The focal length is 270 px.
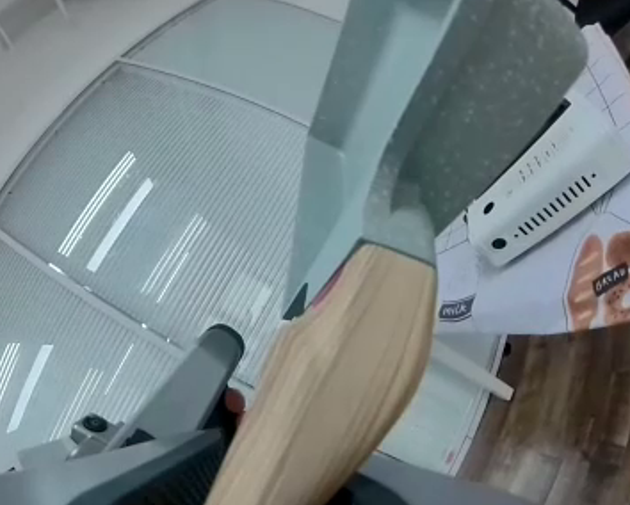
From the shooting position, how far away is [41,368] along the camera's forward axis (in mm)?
603

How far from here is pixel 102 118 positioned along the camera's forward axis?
102.0cm

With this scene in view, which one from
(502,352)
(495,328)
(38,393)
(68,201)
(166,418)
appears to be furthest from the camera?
(502,352)

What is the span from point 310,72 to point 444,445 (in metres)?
1.860

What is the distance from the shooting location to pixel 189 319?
0.822 metres

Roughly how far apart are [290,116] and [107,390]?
1.341 meters

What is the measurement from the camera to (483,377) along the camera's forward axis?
92.1 centimetres

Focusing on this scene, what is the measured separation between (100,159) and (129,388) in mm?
978

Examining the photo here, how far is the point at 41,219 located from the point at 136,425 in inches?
50.34

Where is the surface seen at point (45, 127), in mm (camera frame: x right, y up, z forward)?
(-1269, 716, 912)

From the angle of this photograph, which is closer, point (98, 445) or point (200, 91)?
point (98, 445)

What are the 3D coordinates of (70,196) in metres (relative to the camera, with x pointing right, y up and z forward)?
(-0.992, 0.289, 0.855)

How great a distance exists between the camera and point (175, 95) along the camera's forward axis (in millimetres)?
1141

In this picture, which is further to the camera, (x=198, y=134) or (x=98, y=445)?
(x=198, y=134)

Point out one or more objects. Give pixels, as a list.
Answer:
- handle (308, 427)

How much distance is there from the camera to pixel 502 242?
388mm

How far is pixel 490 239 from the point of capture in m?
0.395

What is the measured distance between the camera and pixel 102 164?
938 millimetres
